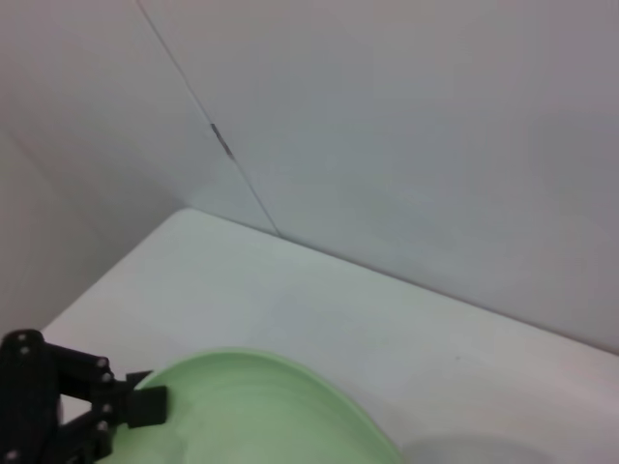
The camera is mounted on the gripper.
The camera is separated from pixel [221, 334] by 599 mm.
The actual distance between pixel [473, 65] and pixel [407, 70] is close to 46 mm.
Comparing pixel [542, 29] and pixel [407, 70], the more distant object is pixel [407, 70].
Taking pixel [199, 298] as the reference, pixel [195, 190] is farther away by 101 mm.
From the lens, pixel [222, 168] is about 650 mm away.
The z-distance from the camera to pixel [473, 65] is 318 mm.
